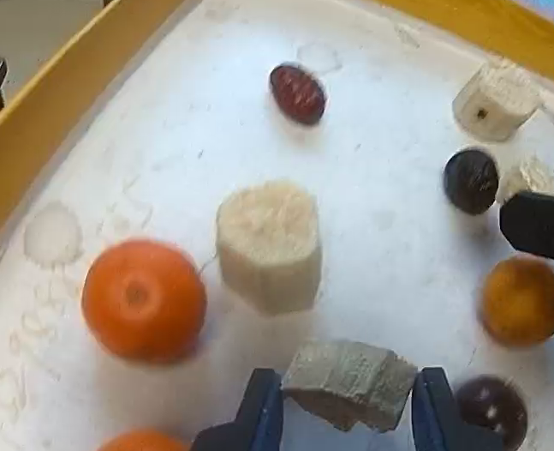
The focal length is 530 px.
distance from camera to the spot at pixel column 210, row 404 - 14.6 centimeters
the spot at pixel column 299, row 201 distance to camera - 15.1 centimeters
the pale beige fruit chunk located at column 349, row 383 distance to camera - 10.3 centimeters
